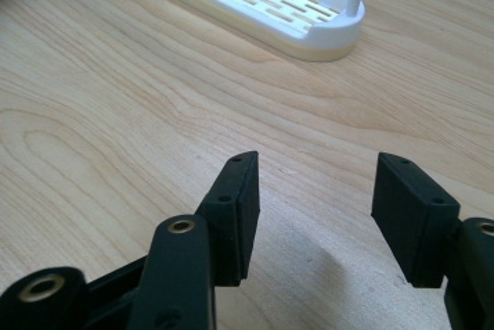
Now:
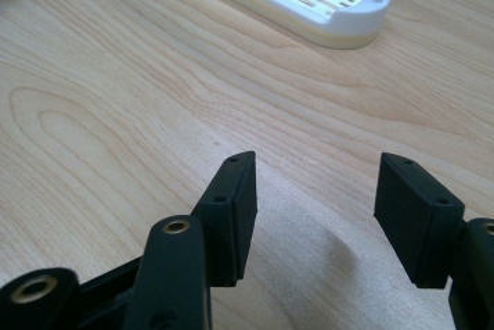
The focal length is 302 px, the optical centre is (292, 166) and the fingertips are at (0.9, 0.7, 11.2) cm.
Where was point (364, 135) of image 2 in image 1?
[341, 144]
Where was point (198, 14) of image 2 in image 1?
[180, 32]
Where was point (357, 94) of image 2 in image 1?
[335, 105]
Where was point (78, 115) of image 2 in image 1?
[63, 134]
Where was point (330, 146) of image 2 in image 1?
[308, 156]
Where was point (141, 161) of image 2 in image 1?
[125, 177]
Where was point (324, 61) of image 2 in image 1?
[303, 74]
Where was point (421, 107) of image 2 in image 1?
[396, 115]
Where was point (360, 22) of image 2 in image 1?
[336, 36]
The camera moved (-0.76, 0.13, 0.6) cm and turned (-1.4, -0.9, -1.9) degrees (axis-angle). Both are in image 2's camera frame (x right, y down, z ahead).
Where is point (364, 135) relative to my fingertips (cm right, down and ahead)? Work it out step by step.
In image 1: (341, 144)
Lens distortion: small
Corrected for the turn = (341, 144) rotated by (1.4, 0.9, 1.9) degrees = (347, 138)
Shift in x = 347 - 364 = -17 px
Pixels from centre = 347 - 292 = 55 px
Depth = (focal length * move right - pixels from centre * move ahead) / shift = (302 * (-0.76) - 55 * 0.6) / (-17) = (-229.52 - 33) / (-17) = -262.52 / (-17) = 15.4 cm
Right of the camera = (x - centre x) * depth / focal length = (364 - 292) * 15.4 / 302 = 3.7 cm
Down from the camera = (y - centre y) * depth / focal length = (135 - 166) * 15.4 / 302 = -1.6 cm
From the fingertips = (right, down, depth) - fingertips = (3.7, -1.6, 15.4) - (0.9, 0.7, 11.2) = (2.8, -2.3, 4.2) cm
Would the fingertips close on that exact spot? no
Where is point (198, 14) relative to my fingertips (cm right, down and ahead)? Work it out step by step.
In image 1: (180, 32)
Lens distortion: small
Corrected for the turn = (180, 32) rotated by (1.4, 0.9, 1.9) degrees = (189, 20)
Shift in x = 189 - 198 = -9 px, too small to triangulate
Depth ~ 19.6 cm
Right of the camera = (x - centre x) * depth / focal length = (198 - 292) * 19.6 / 302 = -6.1 cm
Down from the camera = (y - centre y) * depth / focal length = (14 - 166) * 19.6 / 302 = -9.9 cm
From the fingertips = (right, down, depth) - fingertips = (-6.1, -9.9, 19.6) - (0.9, 0.7, 11.2) = (-7.0, -10.6, 8.4) cm
Would the fingertips close on that exact spot? no
